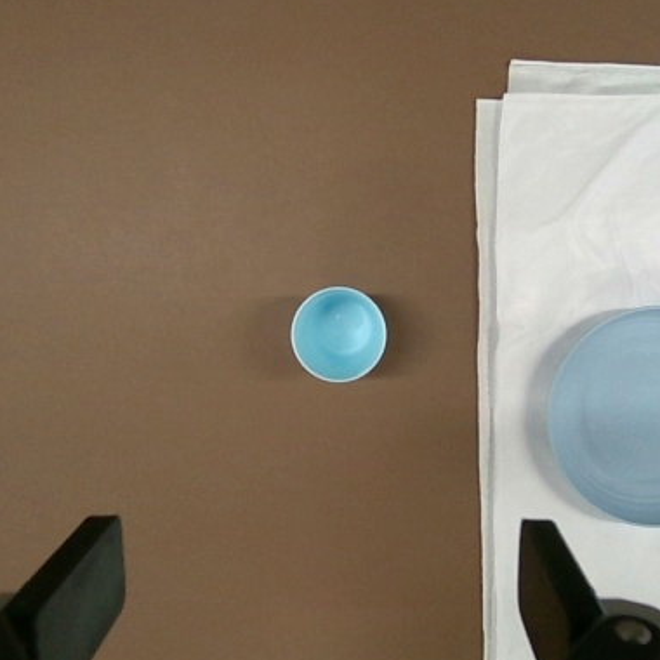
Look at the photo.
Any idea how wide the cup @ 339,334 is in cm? about 8.0 cm
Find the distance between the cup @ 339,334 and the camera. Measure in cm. about 59.5 cm
